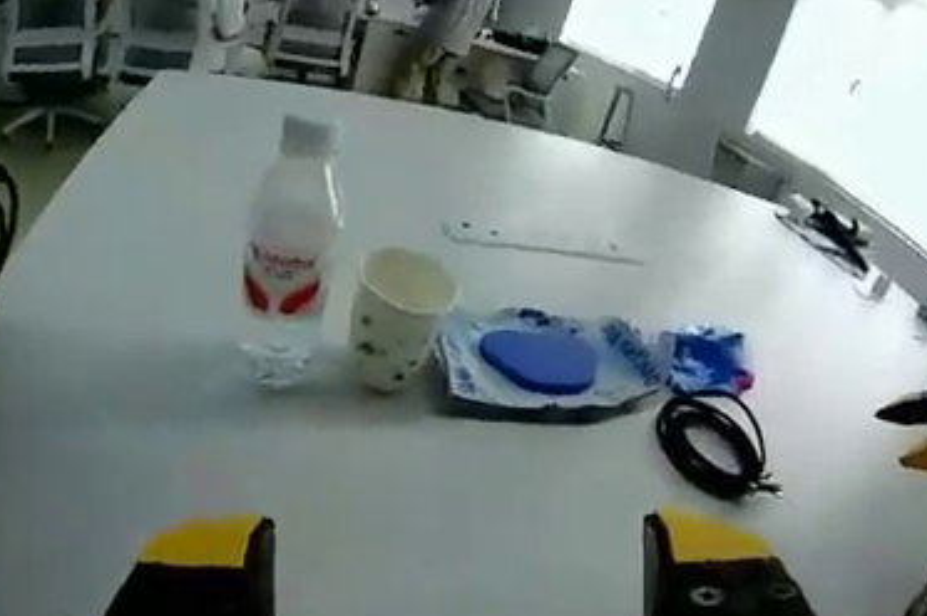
Going to the paper cup after the blue disc, would the gripper head left or right? Answer: left
If a fog effect that thickens with distance were added to this image, which of the blue packet located at (707, 358) or the paper cup would look more washed out? Answer: the blue packet
Keeping the blue disc visible while masking the blue packet located at (707, 358), from which side of the image should a card slide in: left or right? Answer: right
If pixel size alone were used to judge real size, would that method overestimate or underestimate the paper cup relative to the blue packet located at (707, 358)? Answer: overestimate
If the robot grabbed the blue packet located at (707, 358) when it meant to grab the paper cup, did it err to the left or right? Answer: right
